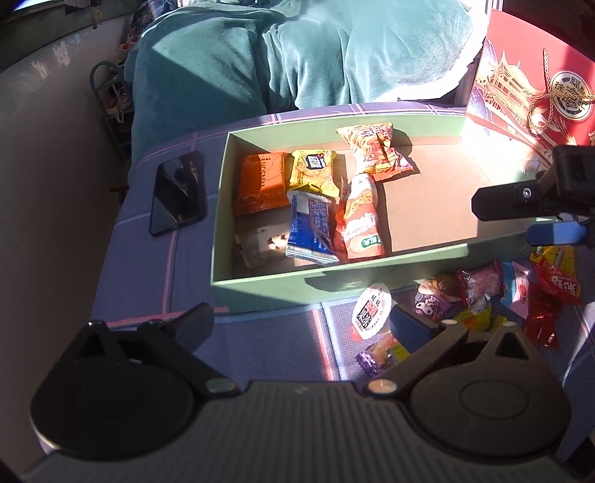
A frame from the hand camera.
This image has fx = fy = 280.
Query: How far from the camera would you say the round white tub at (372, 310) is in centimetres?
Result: 21.8
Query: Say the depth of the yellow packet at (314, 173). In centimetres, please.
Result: 33.2
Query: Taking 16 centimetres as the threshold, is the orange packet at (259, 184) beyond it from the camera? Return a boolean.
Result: true
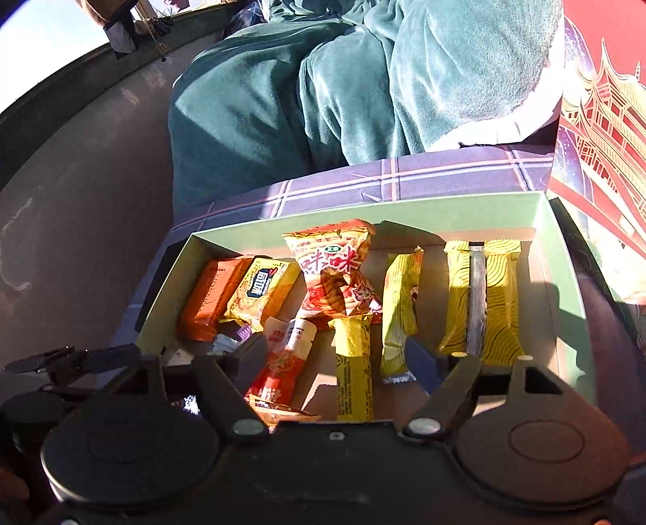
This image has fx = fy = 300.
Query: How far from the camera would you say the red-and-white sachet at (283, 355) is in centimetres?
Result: 23.1
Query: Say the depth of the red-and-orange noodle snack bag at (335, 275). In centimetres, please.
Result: 23.4
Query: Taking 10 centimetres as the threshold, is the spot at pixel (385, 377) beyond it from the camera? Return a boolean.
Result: true
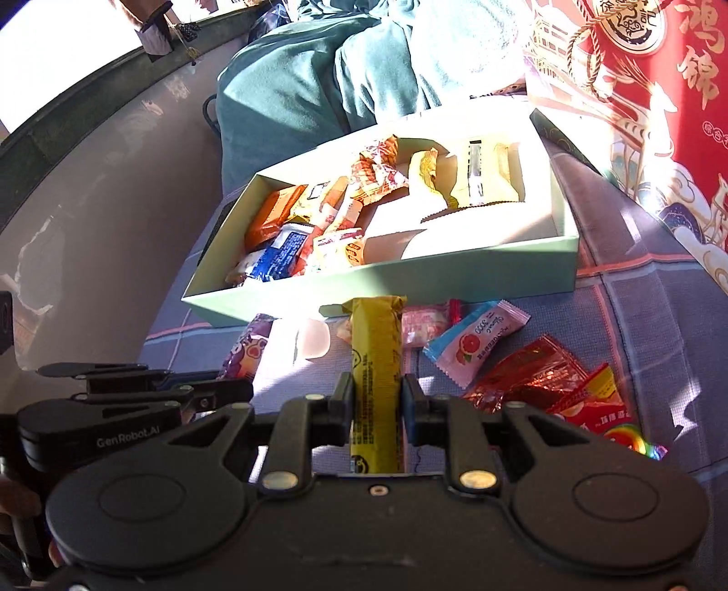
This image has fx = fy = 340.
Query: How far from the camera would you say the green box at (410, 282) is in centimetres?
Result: 24.5
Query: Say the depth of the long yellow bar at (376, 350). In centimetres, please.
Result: 13.5
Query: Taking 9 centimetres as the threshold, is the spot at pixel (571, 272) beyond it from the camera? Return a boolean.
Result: true
